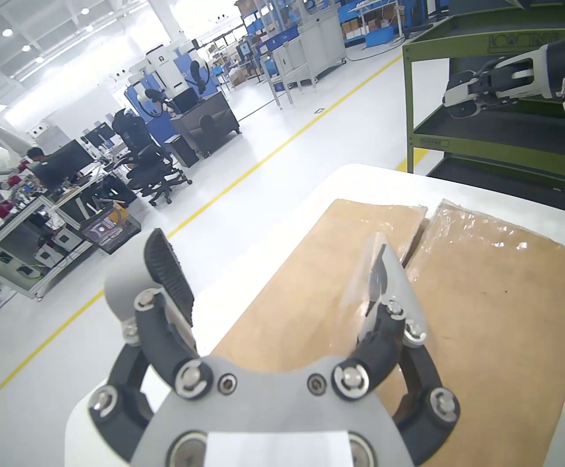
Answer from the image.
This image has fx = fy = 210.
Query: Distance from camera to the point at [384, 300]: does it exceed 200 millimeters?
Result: no
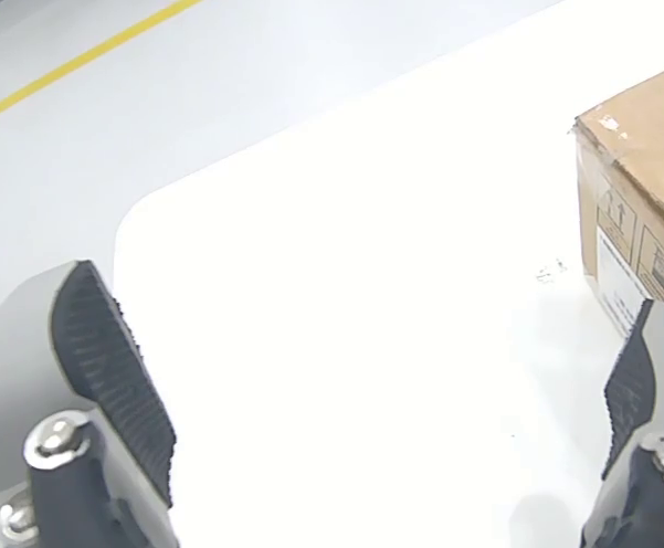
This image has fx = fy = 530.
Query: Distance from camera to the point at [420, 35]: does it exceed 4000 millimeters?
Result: no
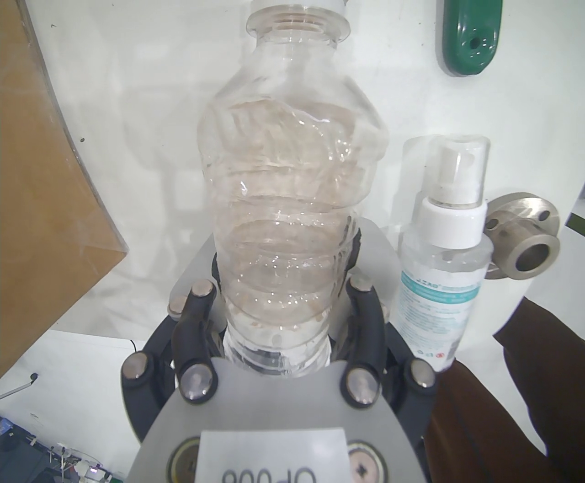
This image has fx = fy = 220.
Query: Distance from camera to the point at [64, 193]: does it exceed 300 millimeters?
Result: no
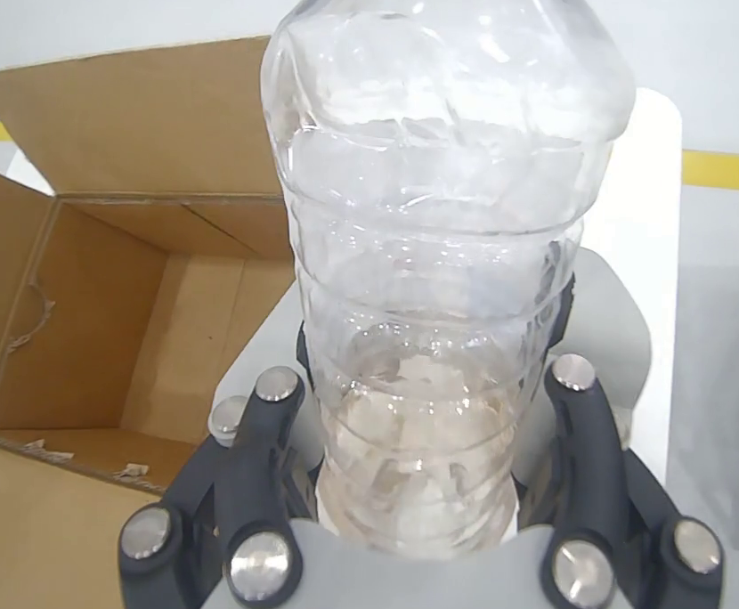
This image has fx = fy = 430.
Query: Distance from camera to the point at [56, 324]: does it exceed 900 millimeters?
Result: no
